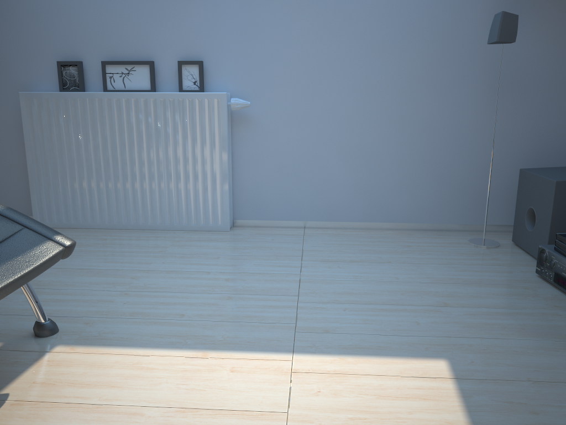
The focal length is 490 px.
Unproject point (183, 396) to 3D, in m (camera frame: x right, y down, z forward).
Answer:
(-0.26, 0.48, 1.29)

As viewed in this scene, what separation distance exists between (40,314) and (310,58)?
1925mm

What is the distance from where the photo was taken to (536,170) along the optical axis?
2514mm

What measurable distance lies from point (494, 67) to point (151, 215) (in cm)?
213

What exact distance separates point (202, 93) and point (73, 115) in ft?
2.50

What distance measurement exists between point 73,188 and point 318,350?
2010 mm

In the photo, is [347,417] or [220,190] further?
[220,190]

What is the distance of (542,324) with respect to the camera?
1710mm

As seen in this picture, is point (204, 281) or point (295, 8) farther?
point (295, 8)

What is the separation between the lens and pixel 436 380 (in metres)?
1.36

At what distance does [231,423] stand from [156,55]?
88.5 inches

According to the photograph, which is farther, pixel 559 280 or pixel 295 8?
pixel 295 8

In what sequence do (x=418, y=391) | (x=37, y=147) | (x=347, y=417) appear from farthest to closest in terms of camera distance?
(x=37, y=147) > (x=418, y=391) > (x=347, y=417)

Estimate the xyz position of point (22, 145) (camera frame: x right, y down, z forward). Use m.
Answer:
(-1.59, -0.41, 2.99)

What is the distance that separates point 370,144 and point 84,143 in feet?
5.45

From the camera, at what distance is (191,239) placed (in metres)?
2.72

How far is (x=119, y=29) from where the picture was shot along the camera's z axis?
9.20 ft

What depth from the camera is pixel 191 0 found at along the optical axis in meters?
2.74

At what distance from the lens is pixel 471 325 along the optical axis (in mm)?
1696

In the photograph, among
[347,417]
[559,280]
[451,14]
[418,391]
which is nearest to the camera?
[347,417]

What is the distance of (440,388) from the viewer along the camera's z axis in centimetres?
132

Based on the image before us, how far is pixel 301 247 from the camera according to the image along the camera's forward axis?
8.49ft

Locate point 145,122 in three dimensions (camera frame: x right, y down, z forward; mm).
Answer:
(-784, -511, 2788)
